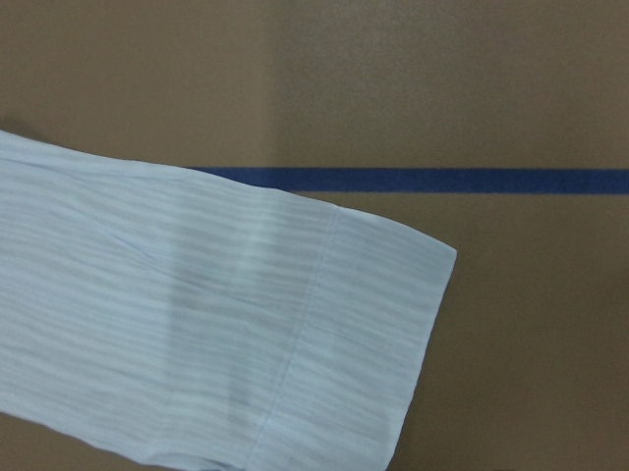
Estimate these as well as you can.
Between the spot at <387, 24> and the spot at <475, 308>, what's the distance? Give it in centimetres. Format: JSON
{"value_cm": 12.1}
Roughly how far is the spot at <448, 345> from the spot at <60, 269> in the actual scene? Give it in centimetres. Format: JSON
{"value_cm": 16.5}
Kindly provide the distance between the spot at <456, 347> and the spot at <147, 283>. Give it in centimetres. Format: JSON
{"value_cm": 12.8}
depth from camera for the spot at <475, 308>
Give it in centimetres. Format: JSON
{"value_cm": 17.8}
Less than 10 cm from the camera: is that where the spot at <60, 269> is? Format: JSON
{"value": false}
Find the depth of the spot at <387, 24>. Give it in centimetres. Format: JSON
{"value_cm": 18.8}
